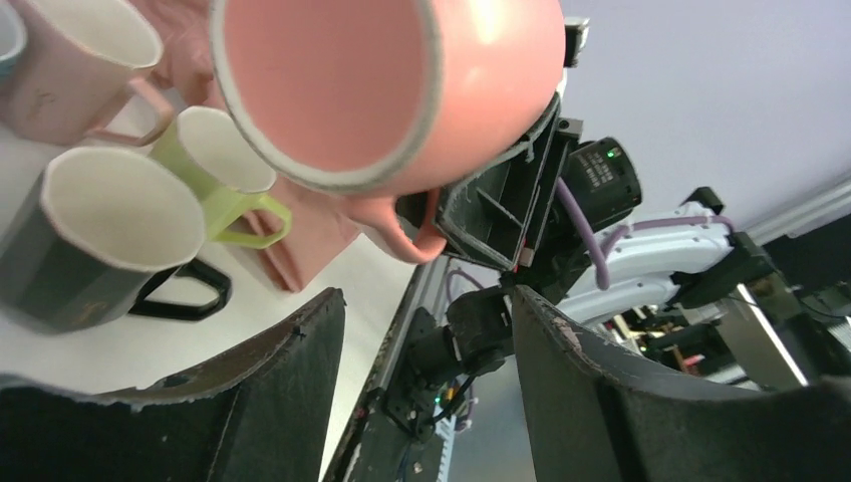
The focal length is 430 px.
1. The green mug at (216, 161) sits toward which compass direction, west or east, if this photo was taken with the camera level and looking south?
east
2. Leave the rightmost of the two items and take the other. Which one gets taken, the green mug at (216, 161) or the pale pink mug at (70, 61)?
the pale pink mug
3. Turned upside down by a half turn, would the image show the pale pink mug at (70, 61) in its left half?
no
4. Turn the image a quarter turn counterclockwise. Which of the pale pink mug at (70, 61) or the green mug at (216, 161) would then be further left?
the pale pink mug
